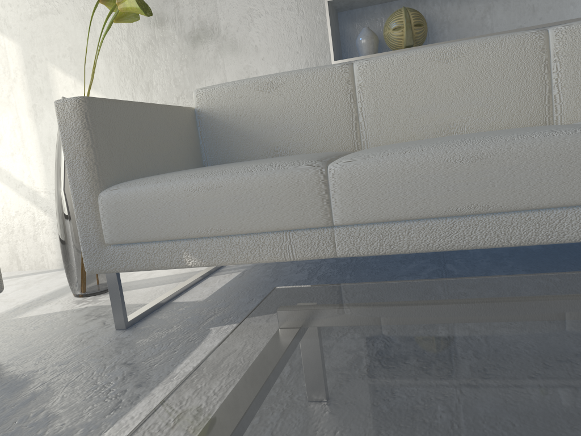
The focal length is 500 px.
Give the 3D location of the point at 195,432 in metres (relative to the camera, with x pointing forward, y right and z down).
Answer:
(0.39, -0.07, 0.17)

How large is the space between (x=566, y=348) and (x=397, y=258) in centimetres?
122

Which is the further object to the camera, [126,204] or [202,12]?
[202,12]

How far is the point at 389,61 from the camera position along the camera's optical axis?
1.56m

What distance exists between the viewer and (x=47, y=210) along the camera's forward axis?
7.47ft

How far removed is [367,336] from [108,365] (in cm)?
73

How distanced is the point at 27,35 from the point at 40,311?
4.15ft

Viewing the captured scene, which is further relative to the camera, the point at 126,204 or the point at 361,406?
the point at 126,204

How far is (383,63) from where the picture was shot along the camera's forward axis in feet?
5.14

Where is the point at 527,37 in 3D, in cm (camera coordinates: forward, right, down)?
(145, 69, -52)

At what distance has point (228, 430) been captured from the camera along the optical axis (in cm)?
39

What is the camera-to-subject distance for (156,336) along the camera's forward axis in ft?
3.94

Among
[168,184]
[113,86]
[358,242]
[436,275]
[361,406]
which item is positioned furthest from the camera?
[113,86]

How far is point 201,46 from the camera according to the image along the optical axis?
196 cm

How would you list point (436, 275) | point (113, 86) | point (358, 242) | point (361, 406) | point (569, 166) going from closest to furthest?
1. point (361, 406)
2. point (569, 166)
3. point (358, 242)
4. point (436, 275)
5. point (113, 86)

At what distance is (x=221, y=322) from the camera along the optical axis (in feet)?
4.08

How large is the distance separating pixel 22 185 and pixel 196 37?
107cm

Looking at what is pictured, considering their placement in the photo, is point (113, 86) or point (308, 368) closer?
point (308, 368)

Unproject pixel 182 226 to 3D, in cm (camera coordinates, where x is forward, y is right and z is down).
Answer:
(116, -25, 2)

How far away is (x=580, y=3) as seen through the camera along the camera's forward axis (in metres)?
1.79

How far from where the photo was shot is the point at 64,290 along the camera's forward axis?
1.83 metres

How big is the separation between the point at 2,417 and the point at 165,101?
1416 millimetres

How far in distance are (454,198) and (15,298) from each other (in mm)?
1573
